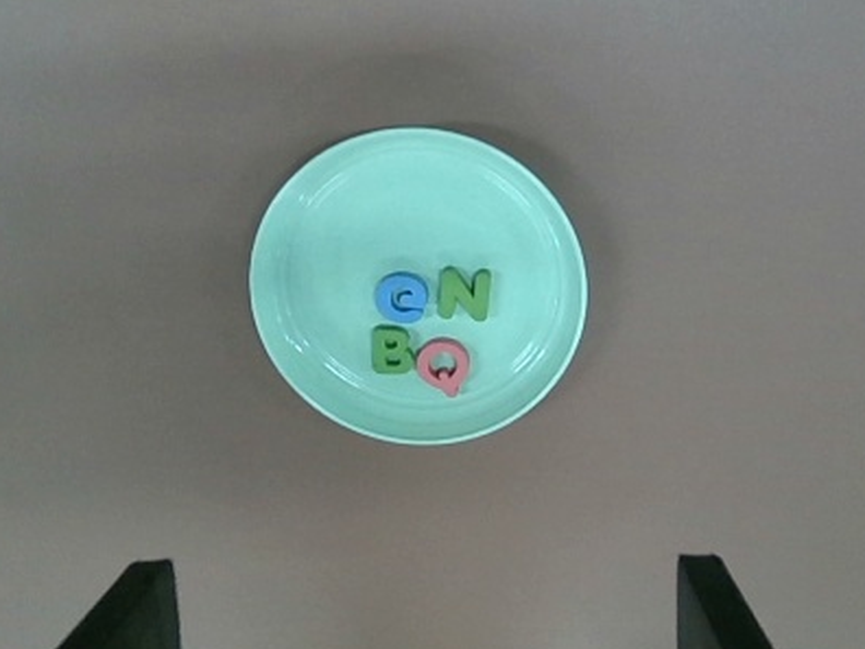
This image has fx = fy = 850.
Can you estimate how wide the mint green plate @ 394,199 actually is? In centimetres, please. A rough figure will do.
20 cm
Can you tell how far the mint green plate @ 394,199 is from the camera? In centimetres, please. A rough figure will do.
50 cm
